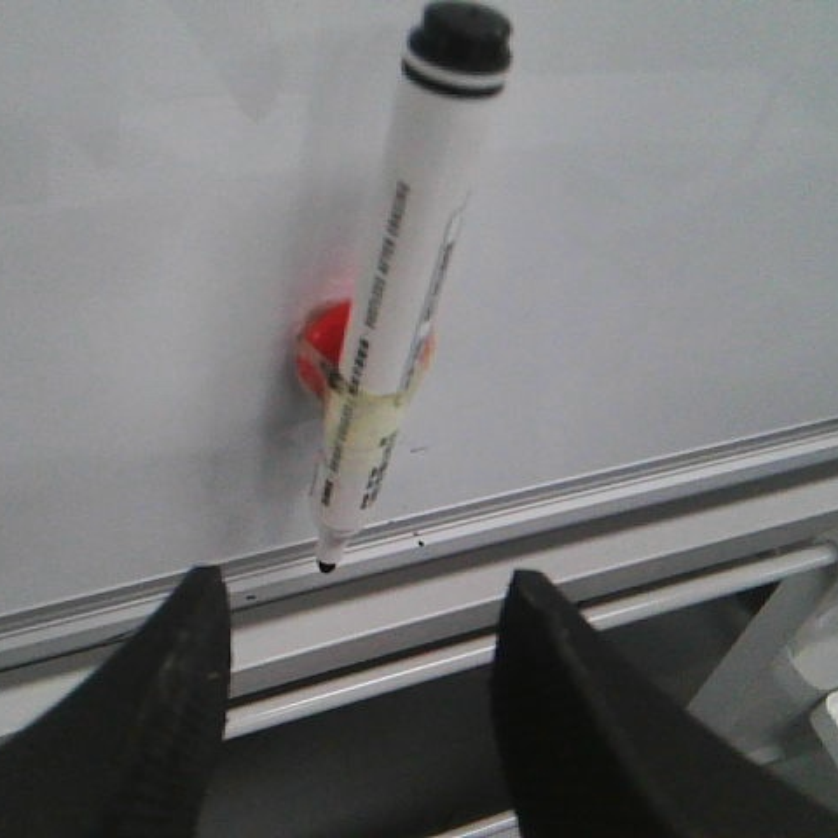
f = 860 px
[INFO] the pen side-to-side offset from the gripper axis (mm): right: 13
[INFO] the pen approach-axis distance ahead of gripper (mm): 35
